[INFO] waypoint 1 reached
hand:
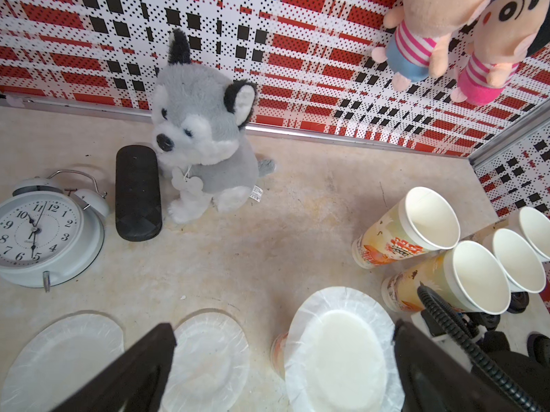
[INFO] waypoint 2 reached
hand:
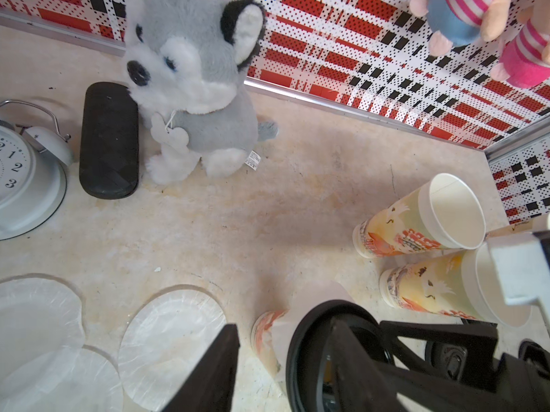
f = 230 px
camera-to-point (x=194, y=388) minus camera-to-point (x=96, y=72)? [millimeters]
-302mm.
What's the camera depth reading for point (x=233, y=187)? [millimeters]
374mm.
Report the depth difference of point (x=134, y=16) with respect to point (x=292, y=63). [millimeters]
-277mm.
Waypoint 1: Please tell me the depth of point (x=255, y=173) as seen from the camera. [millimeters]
412mm.
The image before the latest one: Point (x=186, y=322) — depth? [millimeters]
335mm.
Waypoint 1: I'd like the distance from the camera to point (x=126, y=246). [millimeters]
365mm.
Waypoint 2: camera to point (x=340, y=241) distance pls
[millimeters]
403mm.
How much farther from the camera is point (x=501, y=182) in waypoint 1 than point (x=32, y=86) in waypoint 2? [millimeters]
347mm.
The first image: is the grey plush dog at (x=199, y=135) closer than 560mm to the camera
Yes.
